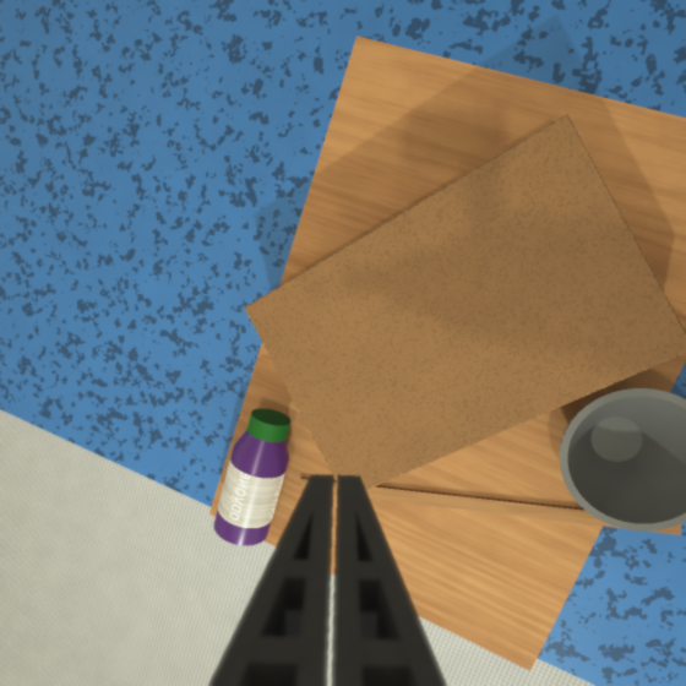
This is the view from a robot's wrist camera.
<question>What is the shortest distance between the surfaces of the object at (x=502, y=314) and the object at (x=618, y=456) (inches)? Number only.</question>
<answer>0.3</answer>
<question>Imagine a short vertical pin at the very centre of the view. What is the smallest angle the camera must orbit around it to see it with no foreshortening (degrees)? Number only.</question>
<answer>75</answer>
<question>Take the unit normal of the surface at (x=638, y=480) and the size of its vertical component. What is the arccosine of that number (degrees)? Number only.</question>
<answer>54</answer>
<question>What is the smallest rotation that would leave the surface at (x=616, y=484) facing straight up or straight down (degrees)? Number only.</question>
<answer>55</answer>
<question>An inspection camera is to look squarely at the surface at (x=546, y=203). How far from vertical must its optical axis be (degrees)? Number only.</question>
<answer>0</answer>
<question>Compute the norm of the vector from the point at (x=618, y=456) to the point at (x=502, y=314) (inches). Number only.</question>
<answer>5.3</answer>
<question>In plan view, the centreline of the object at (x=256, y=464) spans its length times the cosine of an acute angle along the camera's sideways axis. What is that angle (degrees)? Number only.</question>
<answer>74</answer>
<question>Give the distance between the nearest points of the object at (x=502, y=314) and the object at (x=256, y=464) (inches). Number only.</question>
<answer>1.0</answer>
